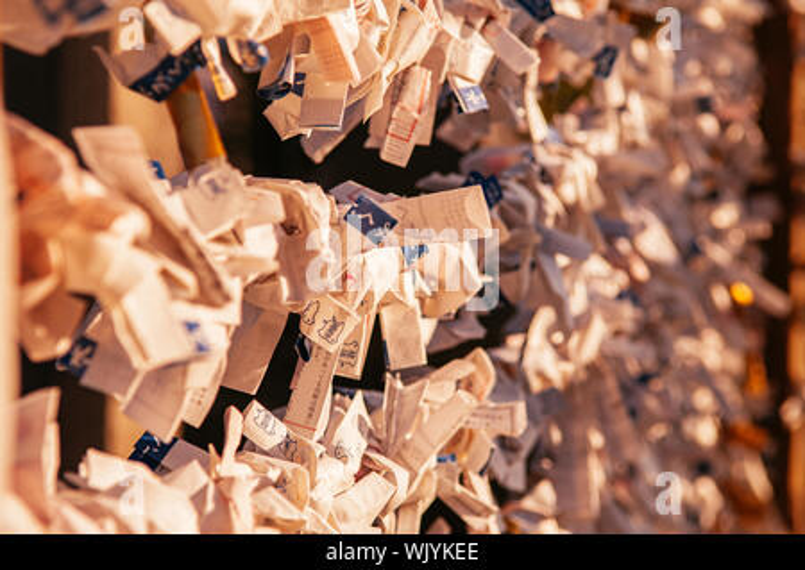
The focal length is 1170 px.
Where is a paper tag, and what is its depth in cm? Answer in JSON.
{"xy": [312, 395], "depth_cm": 73.0}
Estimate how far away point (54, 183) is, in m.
0.530
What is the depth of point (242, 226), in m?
0.622
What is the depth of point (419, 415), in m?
0.803
